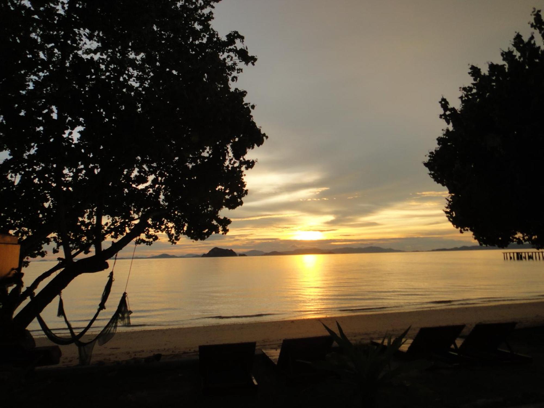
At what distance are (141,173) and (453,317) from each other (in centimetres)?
2230

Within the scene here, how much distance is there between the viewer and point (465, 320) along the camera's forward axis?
23.8 metres

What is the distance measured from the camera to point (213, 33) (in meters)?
11.1

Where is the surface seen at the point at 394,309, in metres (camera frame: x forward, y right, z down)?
(33.12, 10.21, 8.79)

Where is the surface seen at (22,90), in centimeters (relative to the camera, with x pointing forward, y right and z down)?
(910, -570, -259)

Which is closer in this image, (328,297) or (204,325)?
(204,325)

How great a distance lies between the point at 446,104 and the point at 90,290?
194 feet

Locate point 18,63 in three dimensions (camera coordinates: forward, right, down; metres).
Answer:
(9.02, -5.74, -3.19)

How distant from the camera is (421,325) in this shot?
22000 millimetres

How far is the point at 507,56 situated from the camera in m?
13.2

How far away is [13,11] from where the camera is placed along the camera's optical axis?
898 centimetres

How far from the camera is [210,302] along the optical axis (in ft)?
144

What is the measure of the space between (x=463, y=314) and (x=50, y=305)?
4079 centimetres

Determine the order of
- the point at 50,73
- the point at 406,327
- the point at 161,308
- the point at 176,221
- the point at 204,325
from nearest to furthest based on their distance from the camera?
the point at 50,73
the point at 176,221
the point at 406,327
the point at 204,325
the point at 161,308

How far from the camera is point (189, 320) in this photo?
31.1m

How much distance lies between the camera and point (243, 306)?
39062 millimetres

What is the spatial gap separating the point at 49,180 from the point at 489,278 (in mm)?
73161

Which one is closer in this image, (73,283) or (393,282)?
(393,282)

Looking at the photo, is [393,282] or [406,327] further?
[393,282]

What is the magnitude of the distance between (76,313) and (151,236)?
2802 cm

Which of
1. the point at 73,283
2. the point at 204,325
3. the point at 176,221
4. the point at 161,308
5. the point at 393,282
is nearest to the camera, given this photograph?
the point at 176,221

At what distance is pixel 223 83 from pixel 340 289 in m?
46.9

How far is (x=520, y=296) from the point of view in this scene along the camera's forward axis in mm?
39531
